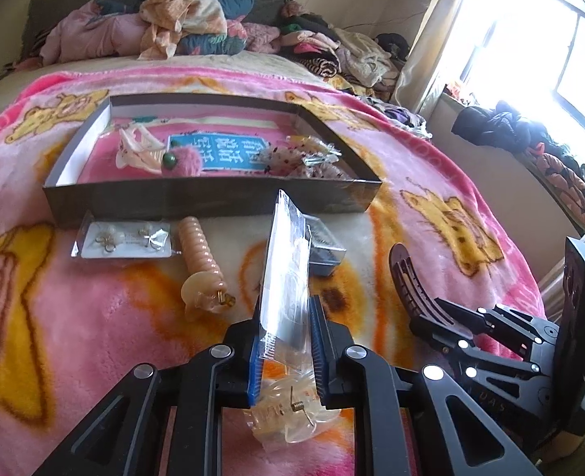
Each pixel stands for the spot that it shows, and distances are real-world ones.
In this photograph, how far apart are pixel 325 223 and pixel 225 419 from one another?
17.9 cm

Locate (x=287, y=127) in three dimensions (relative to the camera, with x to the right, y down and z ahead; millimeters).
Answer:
(-7, -177, 378)

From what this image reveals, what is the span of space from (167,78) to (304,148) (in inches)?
15.43

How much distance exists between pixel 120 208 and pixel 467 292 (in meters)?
0.33

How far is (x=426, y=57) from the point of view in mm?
1291

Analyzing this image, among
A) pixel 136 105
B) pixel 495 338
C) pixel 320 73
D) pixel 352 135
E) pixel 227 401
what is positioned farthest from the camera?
pixel 320 73

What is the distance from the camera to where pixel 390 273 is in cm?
21.3

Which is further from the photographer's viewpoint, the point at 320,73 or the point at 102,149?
the point at 320,73

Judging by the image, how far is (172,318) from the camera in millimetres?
129

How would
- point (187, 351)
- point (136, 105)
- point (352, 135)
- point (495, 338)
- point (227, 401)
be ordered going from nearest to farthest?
point (227, 401) → point (187, 351) → point (495, 338) → point (136, 105) → point (352, 135)

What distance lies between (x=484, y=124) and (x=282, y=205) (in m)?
1.80

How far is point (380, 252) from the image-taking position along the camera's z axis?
226 mm

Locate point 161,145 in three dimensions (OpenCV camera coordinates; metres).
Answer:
(-0.117, -0.083, 0.195)

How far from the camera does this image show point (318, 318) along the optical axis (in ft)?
0.32

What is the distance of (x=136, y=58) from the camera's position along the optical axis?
0.68m

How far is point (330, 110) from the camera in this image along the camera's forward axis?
21.64 inches

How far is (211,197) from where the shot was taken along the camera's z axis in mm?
179

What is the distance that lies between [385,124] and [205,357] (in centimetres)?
63.4

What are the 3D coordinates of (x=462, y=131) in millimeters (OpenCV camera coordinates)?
(1173, -739, 1347)

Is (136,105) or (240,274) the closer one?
(240,274)

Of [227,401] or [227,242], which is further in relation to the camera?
[227,242]

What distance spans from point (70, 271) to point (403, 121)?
5.352ft

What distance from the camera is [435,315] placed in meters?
0.17
